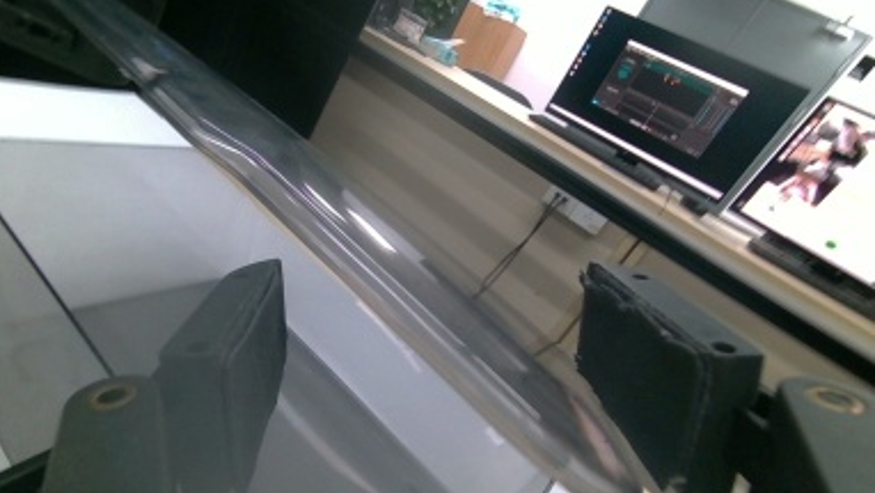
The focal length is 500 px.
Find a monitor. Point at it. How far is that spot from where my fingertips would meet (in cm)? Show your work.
Where the fingertips would meet: pixel (427, 291), depth ≈ 11.2 cm
Monitor: pixel (683, 108), depth ≈ 144.9 cm
Forward = object depth - fingertip depth = 144.9 - 11.2 = 133.7 cm
Right of the fingertips ≈ 85.6 cm
Down from the fingertips ≈ -45.7 cm
Straight-line distance = √(forward² + right² + down²) = √(133.7² + 85.6² + (-45.7)²) = 165.2 cm
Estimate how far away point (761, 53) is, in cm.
314.4
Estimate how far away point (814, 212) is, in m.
1.301
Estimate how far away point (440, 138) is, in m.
1.505
